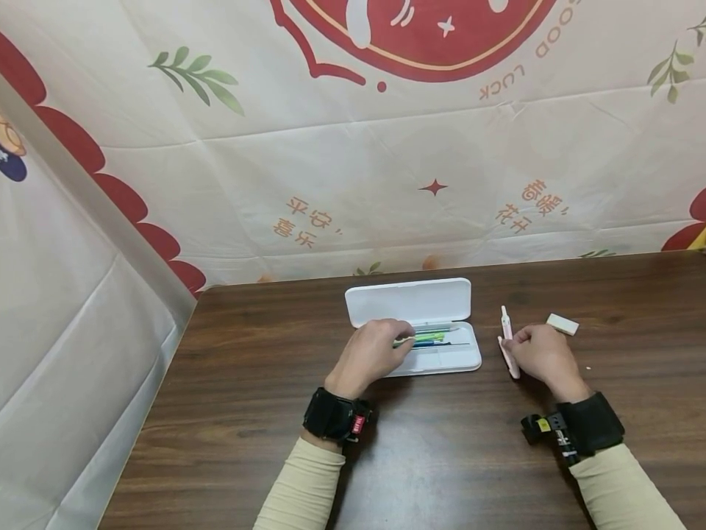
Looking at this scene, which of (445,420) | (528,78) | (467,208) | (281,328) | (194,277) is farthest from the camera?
(194,277)

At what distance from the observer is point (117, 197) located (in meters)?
0.580

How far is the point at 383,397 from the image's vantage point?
1.727 feet

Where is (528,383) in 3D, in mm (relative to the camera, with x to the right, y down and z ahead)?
(255, 191, 492)

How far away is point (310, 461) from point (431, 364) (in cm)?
23.6

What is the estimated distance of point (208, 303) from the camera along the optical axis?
2.395 feet

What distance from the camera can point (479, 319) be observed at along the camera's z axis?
0.584 metres

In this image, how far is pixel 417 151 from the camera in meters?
0.485

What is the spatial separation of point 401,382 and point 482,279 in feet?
0.895

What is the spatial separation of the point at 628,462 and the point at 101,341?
2.199ft

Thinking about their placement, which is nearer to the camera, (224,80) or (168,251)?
(224,80)

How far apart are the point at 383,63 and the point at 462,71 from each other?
0.094m

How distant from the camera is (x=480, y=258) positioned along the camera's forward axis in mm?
664

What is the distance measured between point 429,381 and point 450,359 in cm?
5.0

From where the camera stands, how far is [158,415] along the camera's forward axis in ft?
1.863

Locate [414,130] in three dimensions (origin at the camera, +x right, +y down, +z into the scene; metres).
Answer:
(0.082, -0.197, 0.459)

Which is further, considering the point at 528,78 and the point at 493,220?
the point at 493,220

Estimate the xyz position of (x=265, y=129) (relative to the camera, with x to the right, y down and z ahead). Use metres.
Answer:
(-0.112, -0.194, 0.460)

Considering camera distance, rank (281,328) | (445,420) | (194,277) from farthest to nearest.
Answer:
(194,277)
(281,328)
(445,420)

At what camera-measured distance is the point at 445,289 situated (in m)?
0.552

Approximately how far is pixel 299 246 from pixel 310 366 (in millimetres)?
232

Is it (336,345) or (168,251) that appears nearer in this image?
(336,345)

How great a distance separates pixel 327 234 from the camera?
0.616m
